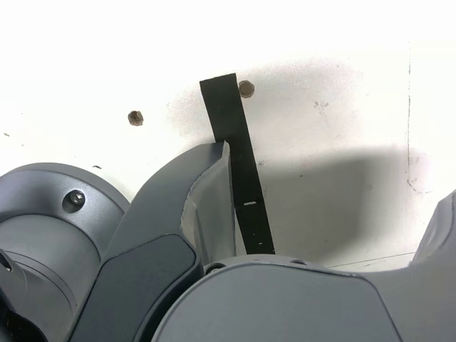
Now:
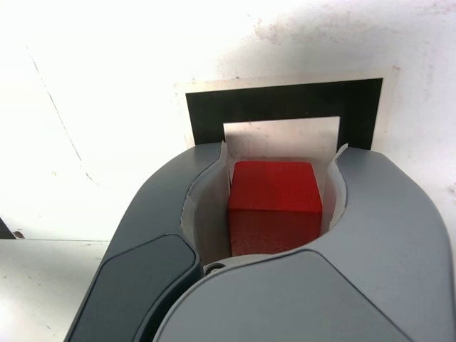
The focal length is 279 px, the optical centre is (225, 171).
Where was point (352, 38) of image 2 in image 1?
out of view
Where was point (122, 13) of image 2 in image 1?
out of view
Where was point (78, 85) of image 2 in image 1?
[449, 80]
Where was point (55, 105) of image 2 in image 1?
[411, 107]
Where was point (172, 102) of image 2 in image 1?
out of view
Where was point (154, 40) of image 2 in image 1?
out of view
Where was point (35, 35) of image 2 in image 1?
[427, 34]
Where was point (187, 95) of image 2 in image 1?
out of view
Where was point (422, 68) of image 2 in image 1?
out of view
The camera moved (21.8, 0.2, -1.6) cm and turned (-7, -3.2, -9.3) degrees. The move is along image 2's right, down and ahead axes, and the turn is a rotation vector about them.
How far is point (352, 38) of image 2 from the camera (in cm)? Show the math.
In image 1: out of view, so can't triangulate
Depth ≈ 12.5 cm
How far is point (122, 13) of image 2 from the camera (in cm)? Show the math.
In image 1: out of view, so can't triangulate
Depth ≈ 13.0 cm
